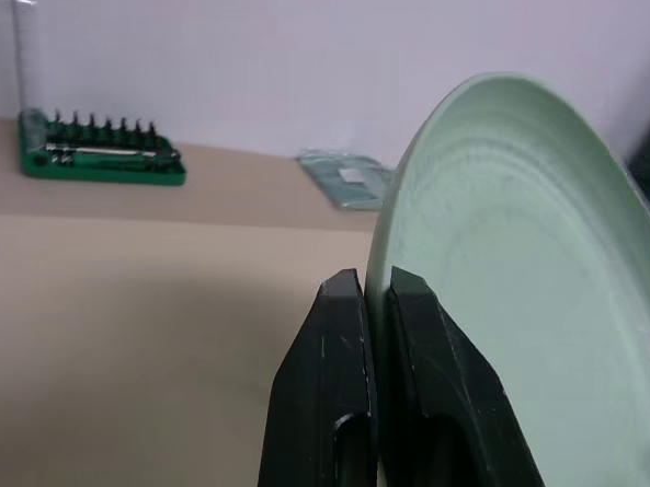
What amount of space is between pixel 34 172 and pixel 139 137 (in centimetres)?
12.5

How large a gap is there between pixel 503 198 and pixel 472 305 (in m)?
0.050

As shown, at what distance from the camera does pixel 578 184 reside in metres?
0.195

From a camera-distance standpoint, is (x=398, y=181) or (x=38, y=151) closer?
(x=398, y=181)

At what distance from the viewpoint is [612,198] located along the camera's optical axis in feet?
0.661

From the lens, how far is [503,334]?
0.143 meters

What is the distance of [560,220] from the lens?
188mm

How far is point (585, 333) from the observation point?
17.9 cm

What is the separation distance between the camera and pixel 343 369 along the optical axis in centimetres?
6.4

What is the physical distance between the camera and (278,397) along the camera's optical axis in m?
0.063

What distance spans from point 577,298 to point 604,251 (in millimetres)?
37

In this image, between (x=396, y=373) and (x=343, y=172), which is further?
(x=343, y=172)

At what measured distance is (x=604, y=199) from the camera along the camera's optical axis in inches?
7.92

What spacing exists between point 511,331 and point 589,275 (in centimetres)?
7.4

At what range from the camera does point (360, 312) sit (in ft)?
0.244

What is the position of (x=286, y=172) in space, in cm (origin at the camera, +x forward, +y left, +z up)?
(62.7, 5.5, 10.3)

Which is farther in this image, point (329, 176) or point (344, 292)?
point (329, 176)

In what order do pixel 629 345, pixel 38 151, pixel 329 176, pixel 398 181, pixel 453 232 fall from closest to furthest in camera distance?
pixel 398 181 → pixel 453 232 → pixel 629 345 → pixel 38 151 → pixel 329 176

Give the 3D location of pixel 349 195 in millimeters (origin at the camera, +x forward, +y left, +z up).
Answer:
(605, -34, 67)

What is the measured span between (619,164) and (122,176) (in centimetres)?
43.7

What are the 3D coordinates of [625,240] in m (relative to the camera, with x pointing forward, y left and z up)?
(0.204, -0.144, 0.002)

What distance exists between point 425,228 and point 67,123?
0.523 metres

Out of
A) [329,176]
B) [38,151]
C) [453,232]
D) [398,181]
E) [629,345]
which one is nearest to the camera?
[398,181]
